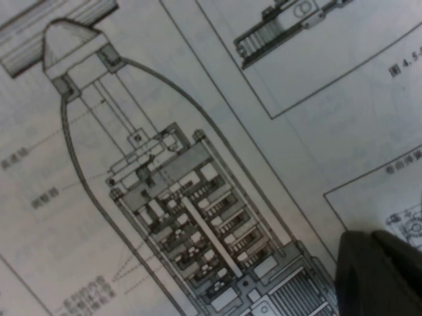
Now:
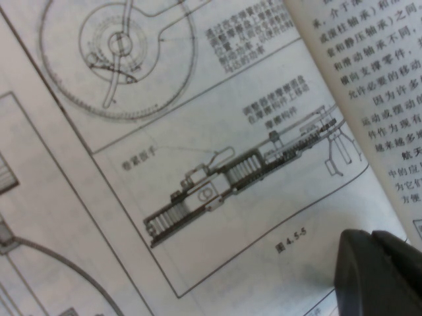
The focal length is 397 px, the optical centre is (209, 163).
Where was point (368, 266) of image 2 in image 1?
on the gripper
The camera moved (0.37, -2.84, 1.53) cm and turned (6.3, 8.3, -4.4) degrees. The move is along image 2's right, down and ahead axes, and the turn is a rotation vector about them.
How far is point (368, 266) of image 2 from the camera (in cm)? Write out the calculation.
Same point in image 1: it moves with the camera, so can't triangulate
Depth: about 9.0 cm
